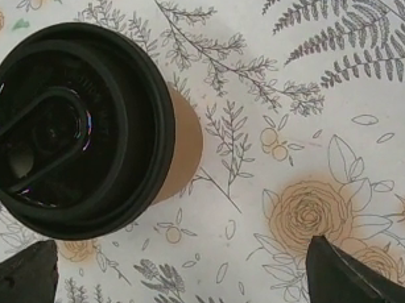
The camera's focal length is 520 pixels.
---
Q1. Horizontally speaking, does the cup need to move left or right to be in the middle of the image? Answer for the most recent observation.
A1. Right

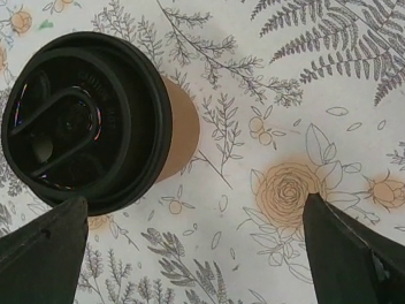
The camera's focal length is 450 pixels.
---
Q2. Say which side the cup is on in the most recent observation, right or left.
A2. Left

